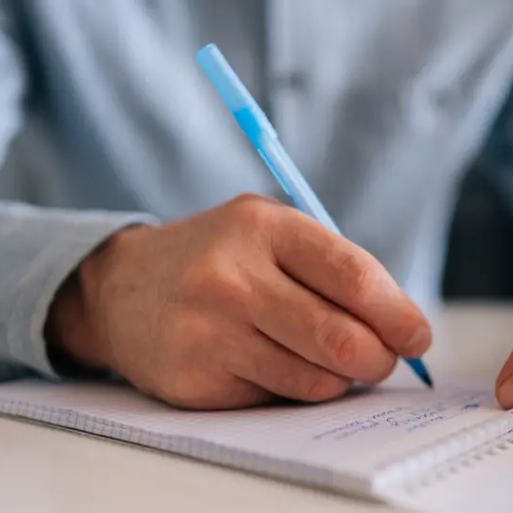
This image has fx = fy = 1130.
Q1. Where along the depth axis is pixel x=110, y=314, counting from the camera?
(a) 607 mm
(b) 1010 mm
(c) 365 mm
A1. c

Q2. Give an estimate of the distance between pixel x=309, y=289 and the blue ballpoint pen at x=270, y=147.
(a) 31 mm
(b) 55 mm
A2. b

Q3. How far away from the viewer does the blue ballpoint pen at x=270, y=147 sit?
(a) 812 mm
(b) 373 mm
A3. b

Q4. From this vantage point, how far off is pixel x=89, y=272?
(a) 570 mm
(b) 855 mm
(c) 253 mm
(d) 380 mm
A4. d

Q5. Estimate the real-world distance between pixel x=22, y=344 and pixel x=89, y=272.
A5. 32 mm

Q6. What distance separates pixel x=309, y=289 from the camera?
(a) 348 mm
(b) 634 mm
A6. a

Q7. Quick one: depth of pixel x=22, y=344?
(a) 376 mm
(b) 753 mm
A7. a

